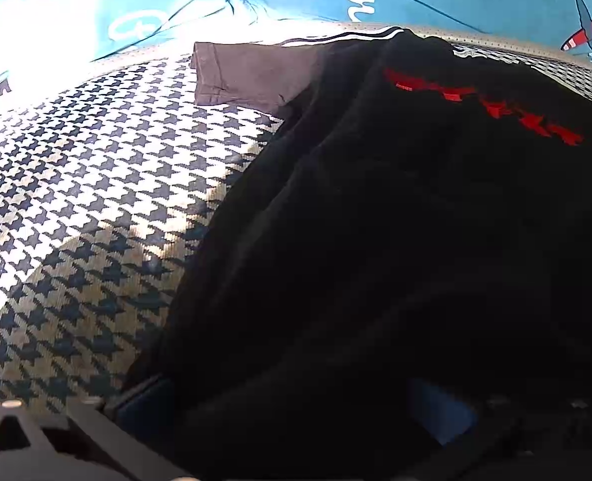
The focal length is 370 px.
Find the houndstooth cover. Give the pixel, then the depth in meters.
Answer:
(50, 226), 0.218 meters

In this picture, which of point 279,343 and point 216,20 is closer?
point 279,343

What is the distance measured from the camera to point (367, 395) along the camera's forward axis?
0.421 feet

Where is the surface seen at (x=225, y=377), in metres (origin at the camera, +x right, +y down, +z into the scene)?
(-0.028, 0.054, 0.139)

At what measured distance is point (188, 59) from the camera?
14.61 inches

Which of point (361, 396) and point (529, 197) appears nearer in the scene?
point (361, 396)

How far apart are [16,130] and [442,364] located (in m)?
0.445

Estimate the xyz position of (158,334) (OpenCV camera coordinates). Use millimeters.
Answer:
(-65, 43, 163)

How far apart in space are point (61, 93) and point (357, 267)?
15.98 inches

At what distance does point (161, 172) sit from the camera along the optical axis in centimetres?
24.7

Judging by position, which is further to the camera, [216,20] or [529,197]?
[216,20]

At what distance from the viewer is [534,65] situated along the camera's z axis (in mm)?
416

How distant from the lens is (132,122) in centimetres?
29.2

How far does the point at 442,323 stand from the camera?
148 mm

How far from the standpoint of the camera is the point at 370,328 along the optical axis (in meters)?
0.147

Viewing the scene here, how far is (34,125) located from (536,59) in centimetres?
68.2

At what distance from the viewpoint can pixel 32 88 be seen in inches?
14.44

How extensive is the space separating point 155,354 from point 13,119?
0.389m
